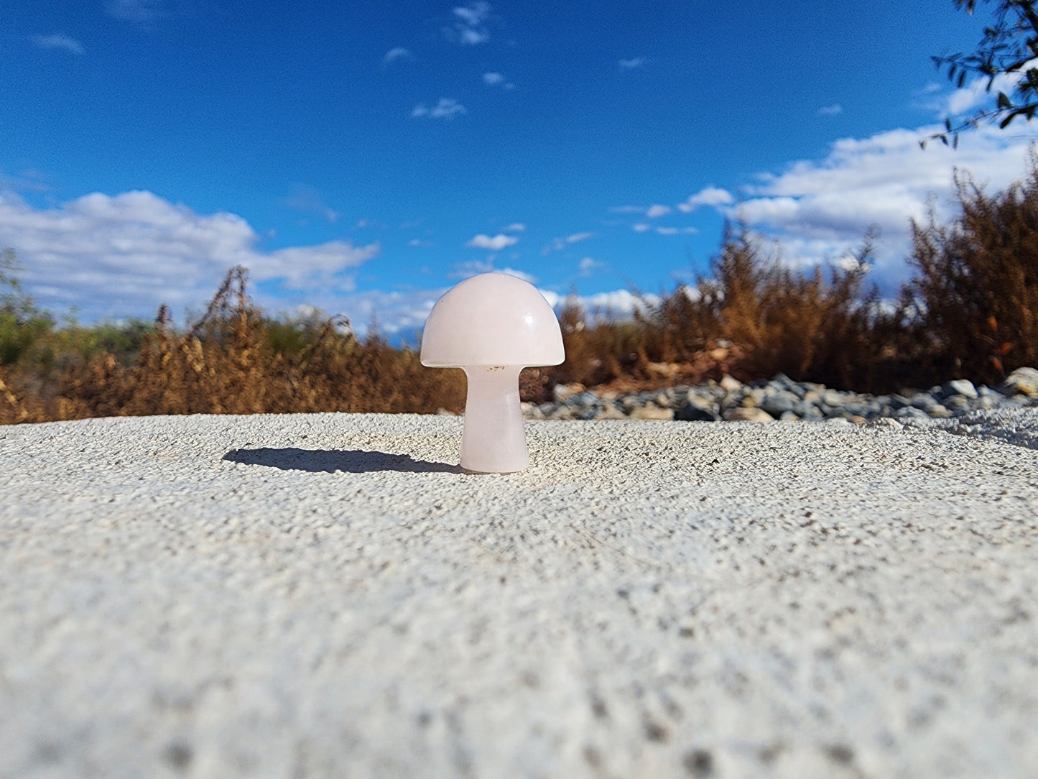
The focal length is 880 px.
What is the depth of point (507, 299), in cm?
15.6
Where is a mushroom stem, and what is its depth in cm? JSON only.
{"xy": [493, 421], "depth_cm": 16.5}
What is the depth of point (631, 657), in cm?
8.8
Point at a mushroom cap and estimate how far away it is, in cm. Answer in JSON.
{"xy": [492, 325], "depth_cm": 15.4}
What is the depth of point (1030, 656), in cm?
9.0
